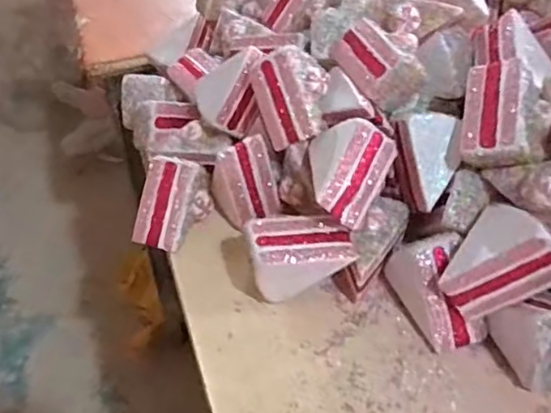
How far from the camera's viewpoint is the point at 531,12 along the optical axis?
0.65 meters

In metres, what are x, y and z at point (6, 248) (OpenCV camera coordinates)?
(-0.692, 0.105, 1.425)

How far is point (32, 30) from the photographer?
1732mm

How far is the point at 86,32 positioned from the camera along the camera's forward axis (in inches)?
30.67

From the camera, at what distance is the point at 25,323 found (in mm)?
1298

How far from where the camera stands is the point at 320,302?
1.683 ft

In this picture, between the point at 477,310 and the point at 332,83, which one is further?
the point at 332,83

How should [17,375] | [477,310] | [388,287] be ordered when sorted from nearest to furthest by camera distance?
[477,310] → [388,287] → [17,375]

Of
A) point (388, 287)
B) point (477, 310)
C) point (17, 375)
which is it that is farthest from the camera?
point (17, 375)

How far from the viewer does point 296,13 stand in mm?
651

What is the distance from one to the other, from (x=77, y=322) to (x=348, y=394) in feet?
3.21

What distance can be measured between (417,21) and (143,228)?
32.7 cm

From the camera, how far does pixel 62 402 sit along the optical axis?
1178mm

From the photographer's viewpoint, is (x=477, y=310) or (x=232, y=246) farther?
(x=232, y=246)

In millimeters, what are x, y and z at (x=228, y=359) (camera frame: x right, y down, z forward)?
(-40, 121, 471)

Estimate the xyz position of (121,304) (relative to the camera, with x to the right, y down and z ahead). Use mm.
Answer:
(-353, 220, 1300)

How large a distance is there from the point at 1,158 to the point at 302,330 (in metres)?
1.66

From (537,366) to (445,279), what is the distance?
0.278ft

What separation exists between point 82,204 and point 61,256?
0.16 m

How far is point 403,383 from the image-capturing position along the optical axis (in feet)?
1.54

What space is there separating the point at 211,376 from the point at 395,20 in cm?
36.2

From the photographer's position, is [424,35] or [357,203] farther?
[424,35]

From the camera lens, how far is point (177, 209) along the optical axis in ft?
1.77
